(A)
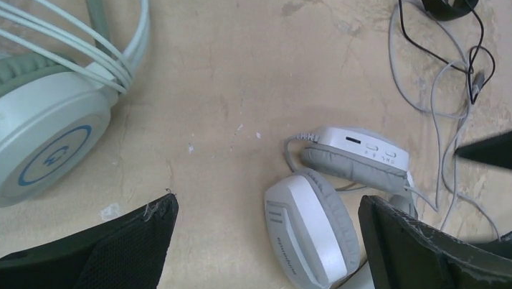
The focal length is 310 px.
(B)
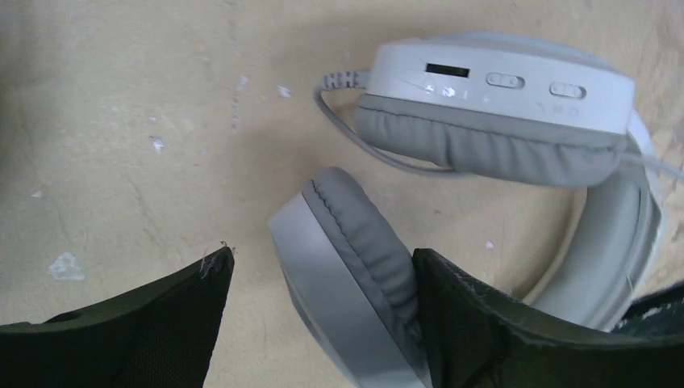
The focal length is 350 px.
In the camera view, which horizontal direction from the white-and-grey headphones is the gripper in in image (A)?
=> left
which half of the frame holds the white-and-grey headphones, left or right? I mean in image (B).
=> right
